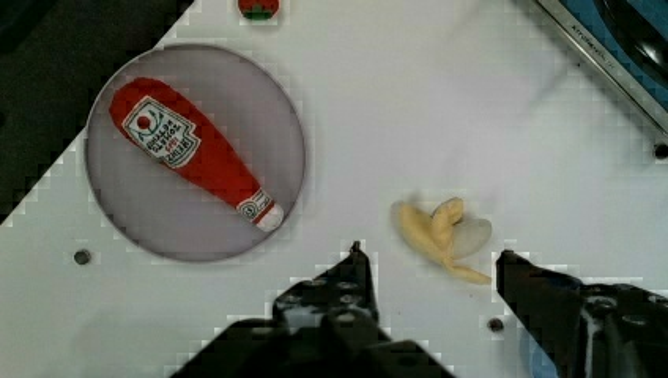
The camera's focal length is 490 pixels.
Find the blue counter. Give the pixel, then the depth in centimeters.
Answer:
not in this picture
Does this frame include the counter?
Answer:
yes
